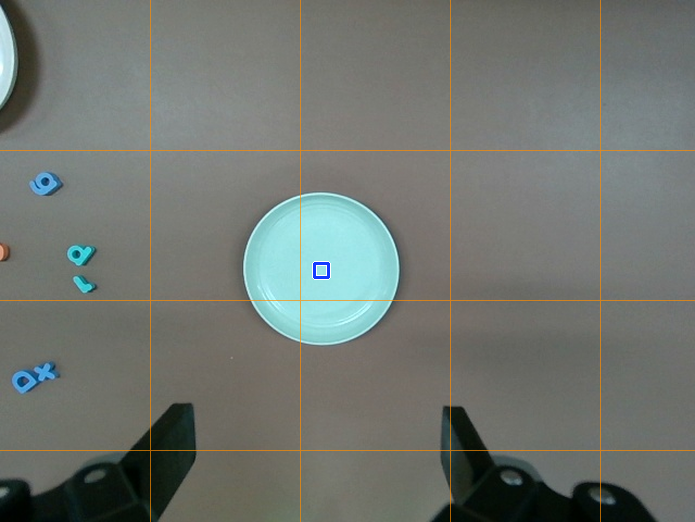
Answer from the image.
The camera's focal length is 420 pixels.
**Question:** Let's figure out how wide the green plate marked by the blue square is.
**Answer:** 20.1 centimetres

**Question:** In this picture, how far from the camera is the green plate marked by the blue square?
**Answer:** 55.7 centimetres

